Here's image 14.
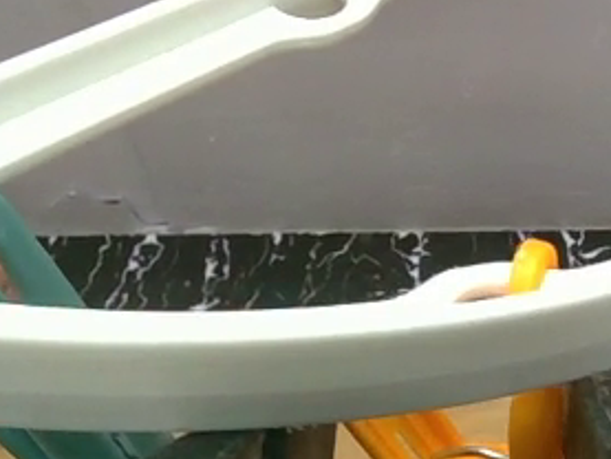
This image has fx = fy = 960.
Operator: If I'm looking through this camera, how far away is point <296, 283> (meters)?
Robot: 0.735 m.
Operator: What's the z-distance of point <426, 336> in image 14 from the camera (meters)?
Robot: 0.104 m.
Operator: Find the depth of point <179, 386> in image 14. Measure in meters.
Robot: 0.103 m.
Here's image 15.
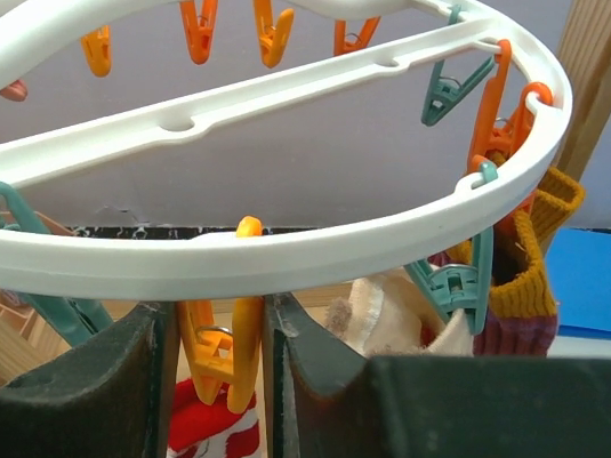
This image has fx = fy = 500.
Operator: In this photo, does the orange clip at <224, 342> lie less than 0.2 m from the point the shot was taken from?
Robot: Yes.
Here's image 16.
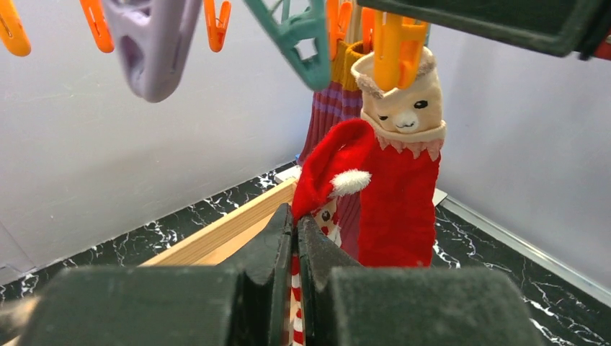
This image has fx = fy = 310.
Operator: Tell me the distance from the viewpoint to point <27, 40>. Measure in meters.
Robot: 0.283 m.
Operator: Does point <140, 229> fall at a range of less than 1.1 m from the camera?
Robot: Yes.
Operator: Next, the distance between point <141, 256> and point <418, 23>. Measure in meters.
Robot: 0.602 m.
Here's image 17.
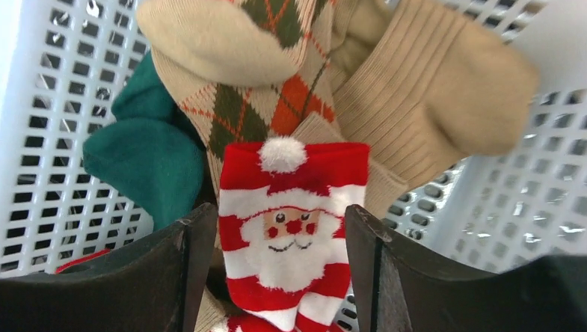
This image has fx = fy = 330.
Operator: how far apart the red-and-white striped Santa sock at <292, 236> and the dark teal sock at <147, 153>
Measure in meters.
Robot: 0.094 m.
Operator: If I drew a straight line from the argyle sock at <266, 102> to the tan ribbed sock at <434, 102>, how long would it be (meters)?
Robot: 0.086 m.
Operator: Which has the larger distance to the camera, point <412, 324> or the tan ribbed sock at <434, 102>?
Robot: The tan ribbed sock at <434, 102>.
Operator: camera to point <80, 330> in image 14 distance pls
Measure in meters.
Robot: 0.102 m.
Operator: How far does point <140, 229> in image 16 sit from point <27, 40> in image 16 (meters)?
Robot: 0.421 m.
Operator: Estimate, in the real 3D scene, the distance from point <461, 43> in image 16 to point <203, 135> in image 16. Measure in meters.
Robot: 0.521 m.
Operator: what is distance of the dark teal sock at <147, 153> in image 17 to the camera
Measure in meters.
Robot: 0.182 m.
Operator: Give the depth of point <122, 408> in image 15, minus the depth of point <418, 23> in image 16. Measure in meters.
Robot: -0.054 m.
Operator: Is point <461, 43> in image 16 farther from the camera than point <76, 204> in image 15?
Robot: No.
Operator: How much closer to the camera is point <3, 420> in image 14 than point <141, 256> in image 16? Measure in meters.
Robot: 0.465 m.
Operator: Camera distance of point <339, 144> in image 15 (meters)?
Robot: 0.673 m.
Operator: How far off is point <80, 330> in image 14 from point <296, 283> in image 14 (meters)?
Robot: 0.634 m.
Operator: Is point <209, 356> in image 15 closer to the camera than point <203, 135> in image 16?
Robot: Yes.
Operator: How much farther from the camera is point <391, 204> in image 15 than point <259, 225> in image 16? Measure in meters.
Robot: 0.118 m.
